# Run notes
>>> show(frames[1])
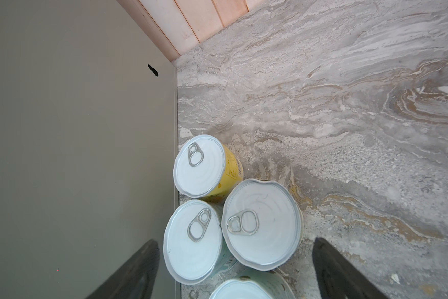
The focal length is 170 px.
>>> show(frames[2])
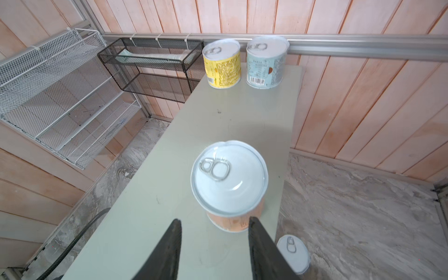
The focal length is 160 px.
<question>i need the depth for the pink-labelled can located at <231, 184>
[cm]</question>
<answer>14.6 cm</answer>
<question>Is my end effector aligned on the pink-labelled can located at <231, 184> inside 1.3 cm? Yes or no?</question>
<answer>no</answer>
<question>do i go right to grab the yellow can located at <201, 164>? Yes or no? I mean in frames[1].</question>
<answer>no</answer>
